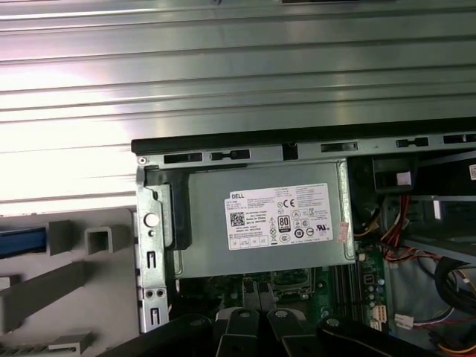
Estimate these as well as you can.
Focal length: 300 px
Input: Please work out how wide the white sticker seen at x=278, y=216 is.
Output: 4.3 centimeters
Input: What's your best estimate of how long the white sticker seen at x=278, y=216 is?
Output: Somewhere around 7.6 centimeters.
